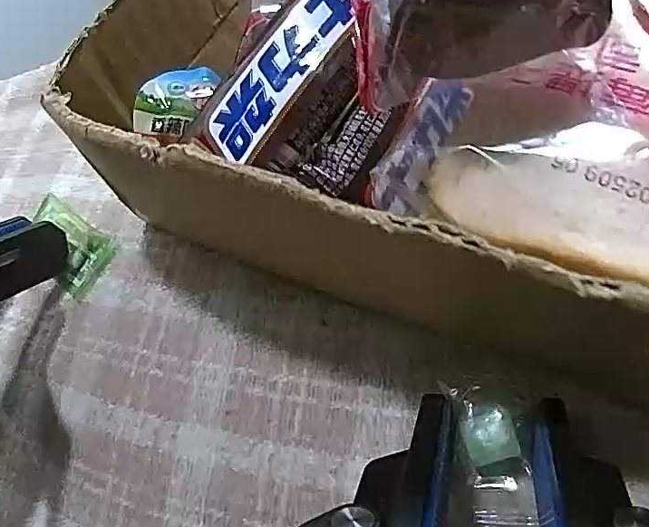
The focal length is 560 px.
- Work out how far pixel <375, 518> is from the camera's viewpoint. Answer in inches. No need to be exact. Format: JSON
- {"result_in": 3}
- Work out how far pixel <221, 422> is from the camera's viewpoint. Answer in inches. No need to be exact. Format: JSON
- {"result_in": 6}
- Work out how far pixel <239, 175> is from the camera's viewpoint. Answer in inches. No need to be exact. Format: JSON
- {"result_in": 4}
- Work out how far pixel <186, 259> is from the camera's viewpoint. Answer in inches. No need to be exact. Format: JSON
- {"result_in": 7}
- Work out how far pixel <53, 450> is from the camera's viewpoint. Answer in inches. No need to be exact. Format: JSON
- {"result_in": 6}
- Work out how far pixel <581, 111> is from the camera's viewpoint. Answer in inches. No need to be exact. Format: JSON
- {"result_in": 4}
